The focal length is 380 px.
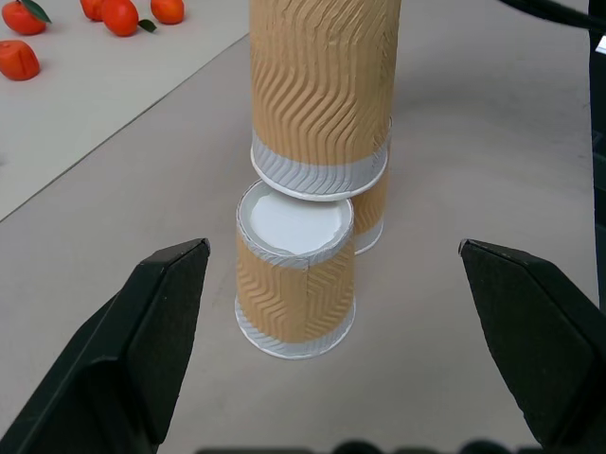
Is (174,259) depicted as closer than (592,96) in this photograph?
Yes

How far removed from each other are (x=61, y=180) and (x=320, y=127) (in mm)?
245

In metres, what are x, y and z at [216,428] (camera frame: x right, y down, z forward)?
(-0.042, 0.097, 0.178)

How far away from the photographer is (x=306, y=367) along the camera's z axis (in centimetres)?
19.8

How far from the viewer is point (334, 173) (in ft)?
0.512

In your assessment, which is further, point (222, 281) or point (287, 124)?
point (222, 281)

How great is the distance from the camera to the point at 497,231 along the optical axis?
0.259m

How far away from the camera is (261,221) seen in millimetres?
160

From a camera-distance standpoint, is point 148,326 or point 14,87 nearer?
point 148,326

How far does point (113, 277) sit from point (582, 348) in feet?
0.785

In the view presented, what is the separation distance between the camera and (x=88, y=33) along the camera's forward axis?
1.484 ft

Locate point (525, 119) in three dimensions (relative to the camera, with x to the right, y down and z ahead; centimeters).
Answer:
(21.0, -10.4, 34.9)

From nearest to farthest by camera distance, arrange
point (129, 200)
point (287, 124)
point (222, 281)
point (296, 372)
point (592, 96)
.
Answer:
point (287, 124), point (296, 372), point (222, 281), point (129, 200), point (592, 96)

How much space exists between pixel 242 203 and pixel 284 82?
0.054 metres

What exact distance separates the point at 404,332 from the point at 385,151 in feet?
0.337

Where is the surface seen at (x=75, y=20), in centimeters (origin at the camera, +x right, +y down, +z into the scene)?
(-29.5, -27.1, 47.4)

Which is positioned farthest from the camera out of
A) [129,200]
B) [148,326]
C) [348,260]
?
[129,200]

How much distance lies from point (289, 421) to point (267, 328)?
46 millimetres

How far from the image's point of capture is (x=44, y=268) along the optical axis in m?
0.237

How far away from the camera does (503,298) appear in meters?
0.082

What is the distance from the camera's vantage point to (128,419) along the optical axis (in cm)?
6.3

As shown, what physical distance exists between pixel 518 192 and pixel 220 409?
0.849 ft

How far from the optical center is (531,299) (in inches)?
2.87
